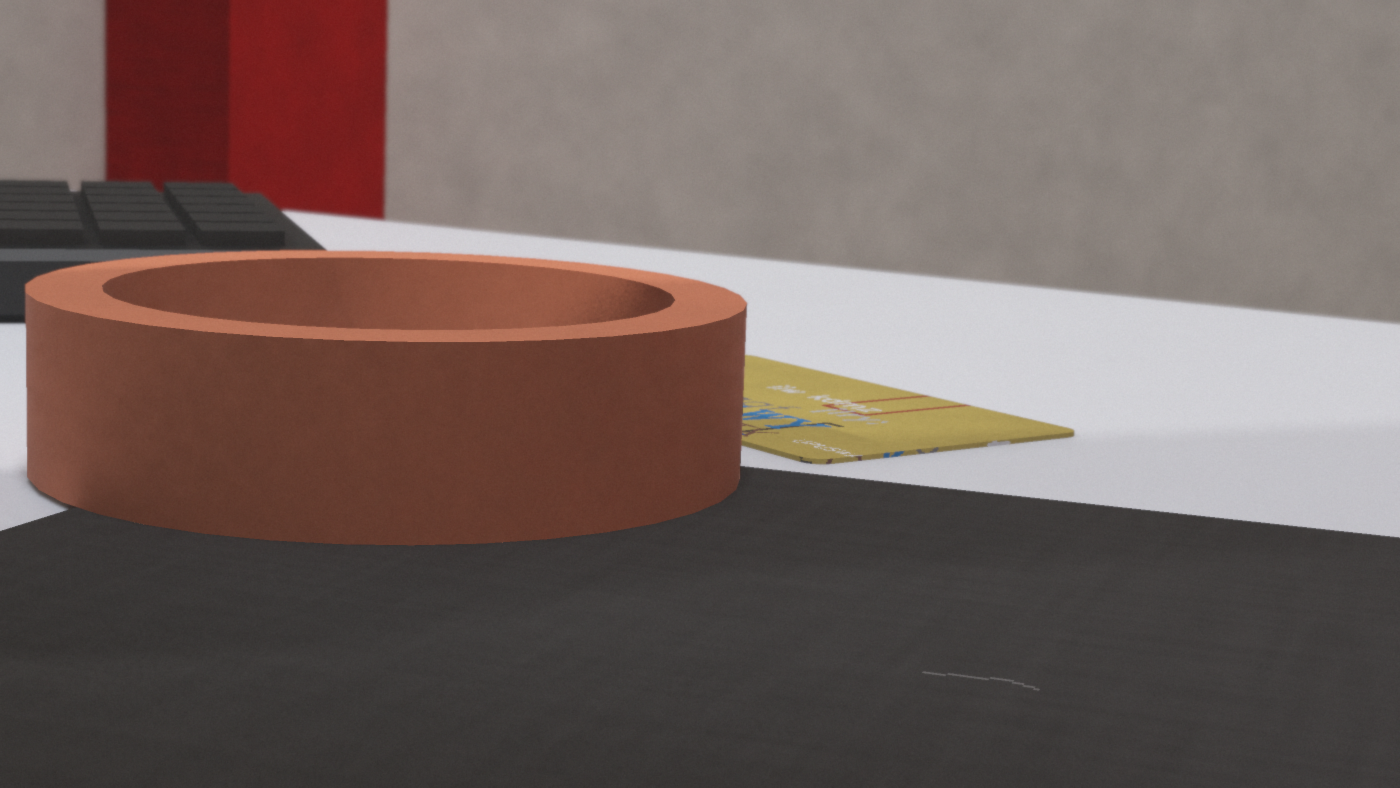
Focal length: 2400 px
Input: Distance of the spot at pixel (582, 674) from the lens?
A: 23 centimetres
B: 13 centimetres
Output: A: 23 centimetres
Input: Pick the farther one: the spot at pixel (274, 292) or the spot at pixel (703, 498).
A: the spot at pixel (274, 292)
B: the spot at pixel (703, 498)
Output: A: the spot at pixel (274, 292)
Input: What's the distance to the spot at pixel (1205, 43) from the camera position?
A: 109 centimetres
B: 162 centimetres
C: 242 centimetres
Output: C: 242 centimetres
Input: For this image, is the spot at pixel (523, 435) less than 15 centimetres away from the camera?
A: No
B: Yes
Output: A: No
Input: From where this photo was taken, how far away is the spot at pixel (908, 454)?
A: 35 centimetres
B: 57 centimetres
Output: A: 35 centimetres
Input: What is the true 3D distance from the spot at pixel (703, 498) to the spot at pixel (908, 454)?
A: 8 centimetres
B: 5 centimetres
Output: B: 5 centimetres
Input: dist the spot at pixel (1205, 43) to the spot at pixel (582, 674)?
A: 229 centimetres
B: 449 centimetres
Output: A: 229 centimetres
